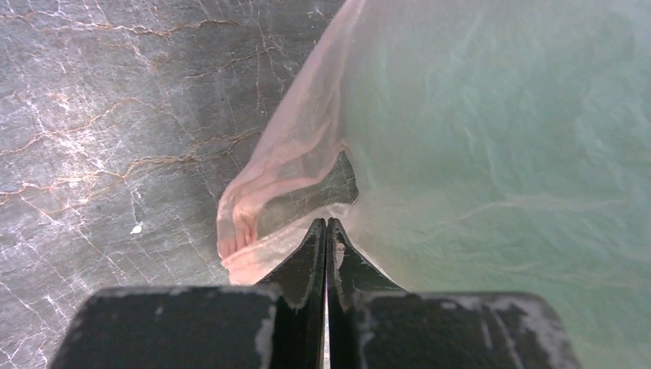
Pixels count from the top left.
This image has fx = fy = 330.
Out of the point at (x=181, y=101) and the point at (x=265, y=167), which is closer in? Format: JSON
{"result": "point at (x=181, y=101)"}
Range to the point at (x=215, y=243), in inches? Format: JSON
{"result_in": 6.7}
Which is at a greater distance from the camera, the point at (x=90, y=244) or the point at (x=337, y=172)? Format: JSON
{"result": "point at (x=337, y=172)"}
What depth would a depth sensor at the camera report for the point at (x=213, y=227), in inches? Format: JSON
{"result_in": 6.6}
